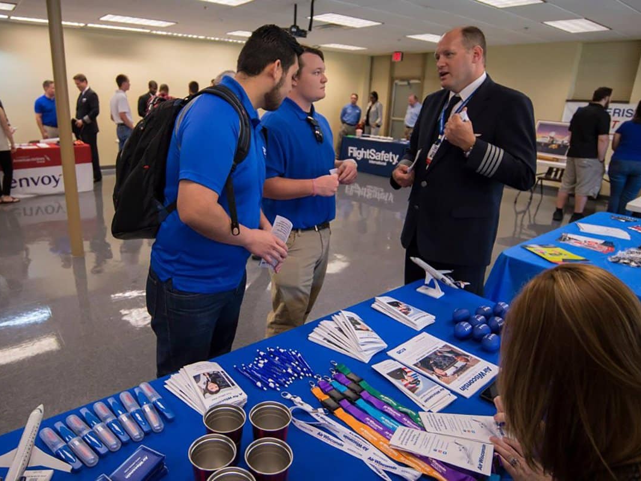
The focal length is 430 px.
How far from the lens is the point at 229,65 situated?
32.8 ft

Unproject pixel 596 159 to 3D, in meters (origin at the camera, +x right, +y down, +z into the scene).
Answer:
(3.45, -1.01, 5.43)

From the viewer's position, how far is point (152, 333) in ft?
8.79

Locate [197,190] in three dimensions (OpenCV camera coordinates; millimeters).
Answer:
(-328, -133, 1135)

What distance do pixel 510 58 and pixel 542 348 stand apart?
32.7ft

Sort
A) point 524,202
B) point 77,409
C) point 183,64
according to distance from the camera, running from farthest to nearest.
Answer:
1. point 183,64
2. point 524,202
3. point 77,409

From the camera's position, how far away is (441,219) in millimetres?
1877

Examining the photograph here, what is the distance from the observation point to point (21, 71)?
7666mm

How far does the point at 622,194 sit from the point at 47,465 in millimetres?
6537

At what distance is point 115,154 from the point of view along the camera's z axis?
8.95m

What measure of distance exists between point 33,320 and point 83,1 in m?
4.95

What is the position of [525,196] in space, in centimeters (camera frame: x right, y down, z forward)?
(356, -76, 749)

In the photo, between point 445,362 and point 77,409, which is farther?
point 445,362

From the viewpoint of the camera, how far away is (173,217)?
1316mm

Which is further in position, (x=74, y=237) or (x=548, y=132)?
(x=548, y=132)

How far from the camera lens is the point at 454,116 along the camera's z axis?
5.52 ft

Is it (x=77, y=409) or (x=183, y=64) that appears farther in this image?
(x=183, y=64)

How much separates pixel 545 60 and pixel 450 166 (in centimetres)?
849

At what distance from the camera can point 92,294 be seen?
315 centimetres

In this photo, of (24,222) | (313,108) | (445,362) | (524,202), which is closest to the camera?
(445,362)

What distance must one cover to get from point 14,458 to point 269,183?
1.30m

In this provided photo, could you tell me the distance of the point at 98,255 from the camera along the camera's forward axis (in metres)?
3.91

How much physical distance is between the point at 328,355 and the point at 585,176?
5554 mm
